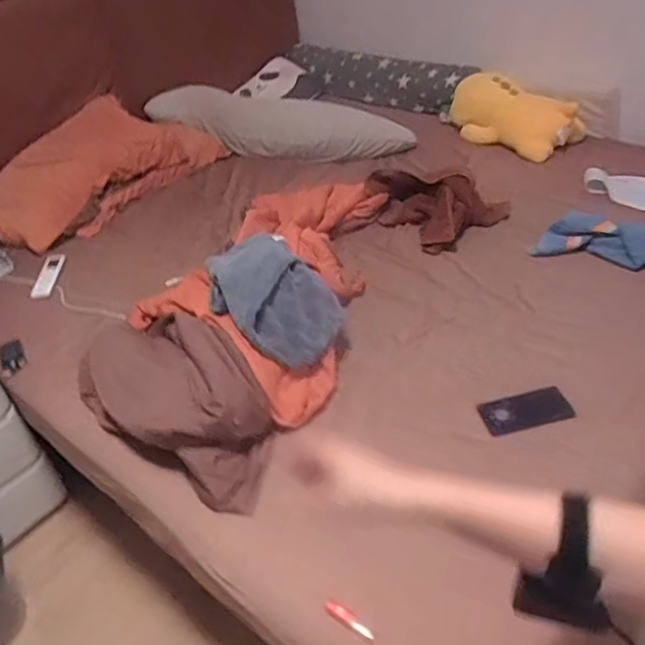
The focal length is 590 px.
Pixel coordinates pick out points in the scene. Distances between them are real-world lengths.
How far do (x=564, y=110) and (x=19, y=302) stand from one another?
165.7cm

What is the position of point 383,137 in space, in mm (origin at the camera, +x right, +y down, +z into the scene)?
(193, -585, 1863)

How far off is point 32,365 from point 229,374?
55.1cm

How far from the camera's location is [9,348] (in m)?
1.357

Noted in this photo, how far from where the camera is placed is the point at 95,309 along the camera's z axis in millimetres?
1454

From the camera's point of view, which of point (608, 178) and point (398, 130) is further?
point (398, 130)

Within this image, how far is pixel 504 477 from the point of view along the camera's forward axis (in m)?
1.058

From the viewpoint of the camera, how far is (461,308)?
134.8 cm

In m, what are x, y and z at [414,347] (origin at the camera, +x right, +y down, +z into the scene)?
(0.193, 0.051, 1.238)

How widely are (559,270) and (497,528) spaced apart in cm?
107.1

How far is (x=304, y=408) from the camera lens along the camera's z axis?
1128 millimetres

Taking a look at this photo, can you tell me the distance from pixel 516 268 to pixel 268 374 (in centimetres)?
68.0

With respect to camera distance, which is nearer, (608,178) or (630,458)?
(630,458)

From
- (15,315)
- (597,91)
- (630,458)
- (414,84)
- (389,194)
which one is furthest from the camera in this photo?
(414,84)

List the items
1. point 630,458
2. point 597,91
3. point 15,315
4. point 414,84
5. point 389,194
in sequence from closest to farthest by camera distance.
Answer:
point 630,458, point 15,315, point 389,194, point 597,91, point 414,84

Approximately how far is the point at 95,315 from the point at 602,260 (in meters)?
1.219

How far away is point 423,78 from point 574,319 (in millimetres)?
1343

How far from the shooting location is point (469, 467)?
106.7 cm

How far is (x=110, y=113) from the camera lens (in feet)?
6.102

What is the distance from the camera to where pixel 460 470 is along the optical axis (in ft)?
3.502

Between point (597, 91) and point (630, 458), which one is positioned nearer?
point (630, 458)

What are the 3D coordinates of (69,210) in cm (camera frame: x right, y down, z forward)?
(-77.1, -34.2, 180.2)

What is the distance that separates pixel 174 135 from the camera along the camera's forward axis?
197.8 cm
